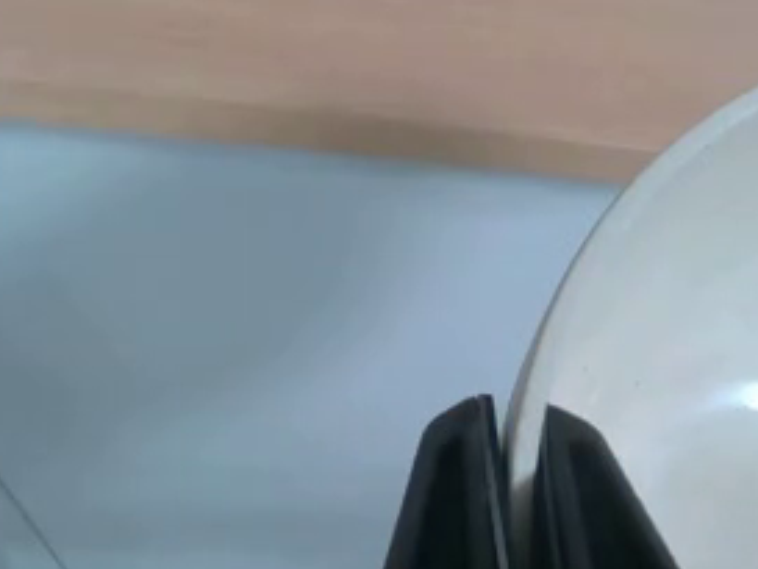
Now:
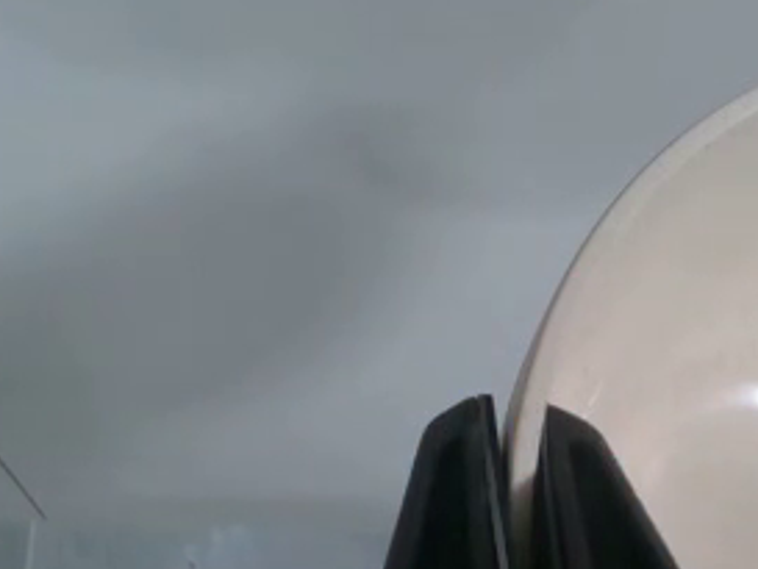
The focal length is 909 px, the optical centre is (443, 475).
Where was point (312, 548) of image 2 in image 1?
out of view
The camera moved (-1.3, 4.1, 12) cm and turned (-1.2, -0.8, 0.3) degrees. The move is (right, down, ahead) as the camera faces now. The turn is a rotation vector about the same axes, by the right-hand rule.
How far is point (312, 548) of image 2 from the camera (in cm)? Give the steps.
In image 1: out of view, so can't triangulate
Depth by eye: about 82.0 cm
